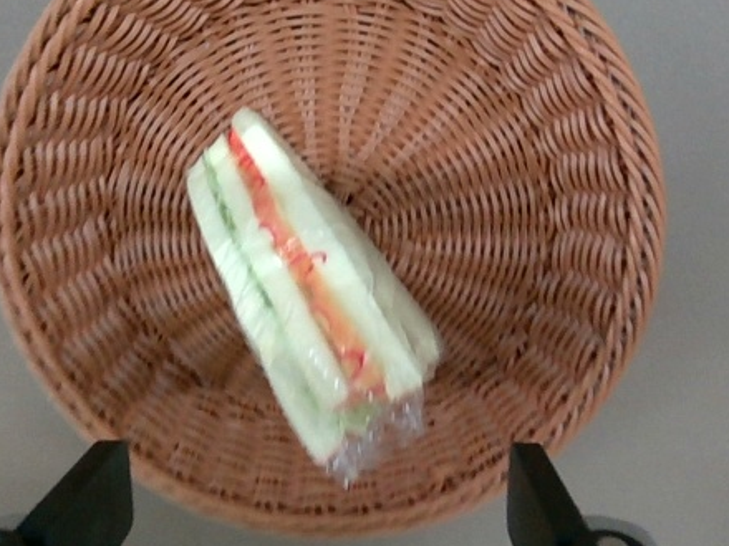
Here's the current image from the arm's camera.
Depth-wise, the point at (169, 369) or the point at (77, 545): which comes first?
the point at (77, 545)
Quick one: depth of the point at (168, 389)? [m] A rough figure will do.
around 0.33 m
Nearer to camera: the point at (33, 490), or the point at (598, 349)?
the point at (598, 349)
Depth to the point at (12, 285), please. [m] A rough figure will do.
around 0.28 m
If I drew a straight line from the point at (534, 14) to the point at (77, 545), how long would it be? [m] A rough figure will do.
around 0.24 m
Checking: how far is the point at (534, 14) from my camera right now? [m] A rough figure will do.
around 0.25 m
